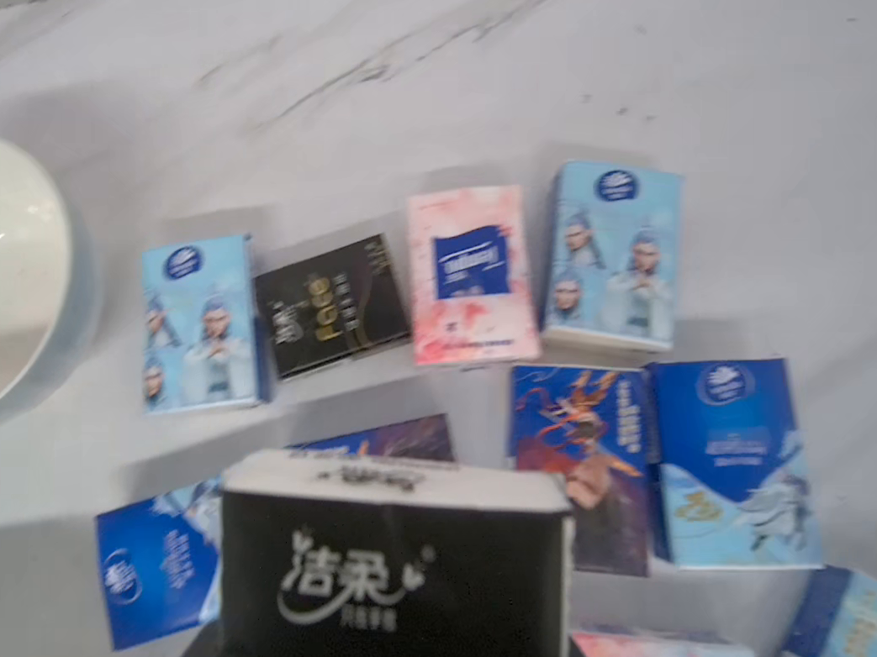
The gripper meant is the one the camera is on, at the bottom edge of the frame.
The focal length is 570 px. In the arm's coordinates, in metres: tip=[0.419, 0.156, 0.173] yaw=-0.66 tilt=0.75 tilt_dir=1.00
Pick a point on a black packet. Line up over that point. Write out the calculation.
Black packet: at (387, 591)
Where the gripper would land: (387, 648)
Error right in the picture ≈ 0.003 m
Error up in the picture ≈ 0.012 m
Picture right, in the arm's axes = (cos(yaw), sin(yaw)) = (cos(-0.66), sin(-0.66)) = (0.790, -0.613)
Picture up, in the arm's axes = (-sin(yaw), cos(yaw)) = (0.613, 0.790)
Move = error right * picture right + error up * picture up = 0.003 * (0.790, -0.613) + 0.012 * (0.613, 0.790) = (0.010, 0.008) m
Goal = tip + move = (0.419, 0.156) + (0.010, 0.008) = (0.429, 0.164) m
Length of the move = sqrt(0.010^2 + 0.008^2) = 0.013 m
Lined up before moving (within 0.02 m)? 0.013 < 0.02, so yes
